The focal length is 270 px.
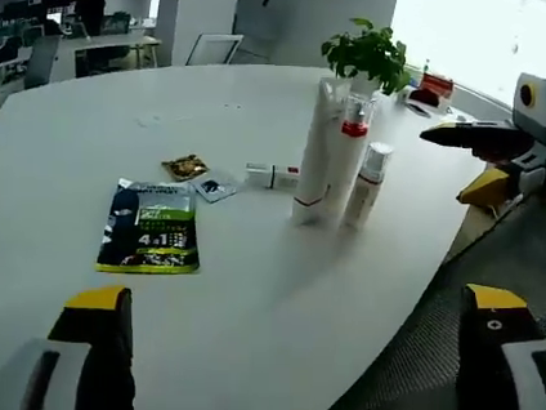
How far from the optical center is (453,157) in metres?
0.682

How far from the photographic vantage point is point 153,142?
47.3 centimetres

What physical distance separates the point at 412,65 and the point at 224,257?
102.71 inches

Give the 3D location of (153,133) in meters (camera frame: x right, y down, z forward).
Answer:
(-0.245, -0.137, 0.504)

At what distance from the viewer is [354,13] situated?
2.200 meters

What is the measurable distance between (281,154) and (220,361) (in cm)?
39.4

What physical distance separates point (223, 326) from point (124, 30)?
406.6 cm

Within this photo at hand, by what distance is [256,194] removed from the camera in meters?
0.400

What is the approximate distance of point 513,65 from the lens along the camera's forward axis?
1371 mm

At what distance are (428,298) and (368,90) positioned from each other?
3.150ft

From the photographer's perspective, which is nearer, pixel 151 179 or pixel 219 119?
pixel 151 179

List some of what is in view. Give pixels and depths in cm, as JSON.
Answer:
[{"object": "white oval table", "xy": [71, 155], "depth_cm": 39.0}, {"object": "small gold packet", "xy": [184, 165], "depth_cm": 42.7}, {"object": "small white box", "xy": [272, 174], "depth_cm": 40.2}]

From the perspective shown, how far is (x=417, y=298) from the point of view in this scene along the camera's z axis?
0.904 ft

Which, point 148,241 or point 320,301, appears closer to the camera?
point 320,301

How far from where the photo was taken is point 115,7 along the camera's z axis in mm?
3737

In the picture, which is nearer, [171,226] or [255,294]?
[255,294]

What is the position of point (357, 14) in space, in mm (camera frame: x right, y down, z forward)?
(839, -1920, 2188)

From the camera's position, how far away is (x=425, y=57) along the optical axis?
1.946 meters
